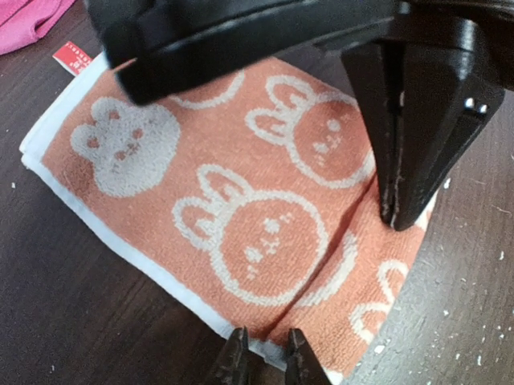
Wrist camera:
Left or right: which direction should I push the small red tag at (72, 58) to widen its gap from the photo's centre line?
1. left
2. right
-> 1
Swinging the camera to the right, is the small red tag at (72, 58) lost from view earlier or later than the middle of the current shot?
1. later
2. earlier
-> 2
